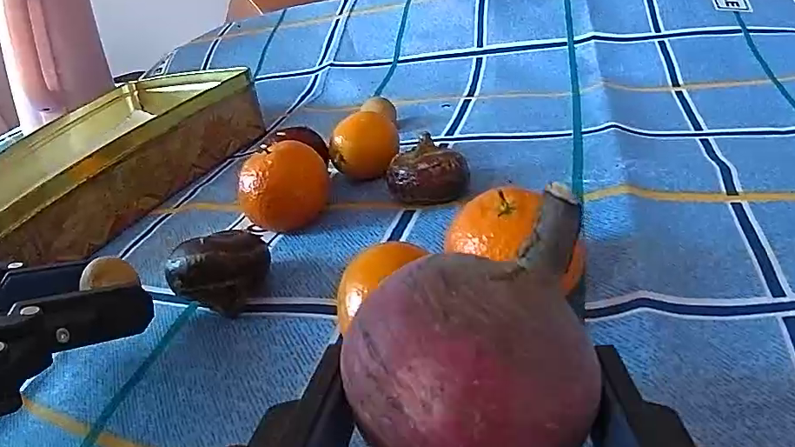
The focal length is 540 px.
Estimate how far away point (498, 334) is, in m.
0.088
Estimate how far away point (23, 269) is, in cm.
15.2
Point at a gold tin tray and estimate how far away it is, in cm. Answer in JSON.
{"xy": [72, 183], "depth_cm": 24.1}
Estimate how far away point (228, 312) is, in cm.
19.5
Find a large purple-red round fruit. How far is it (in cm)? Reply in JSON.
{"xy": [468, 364], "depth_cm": 8.5}
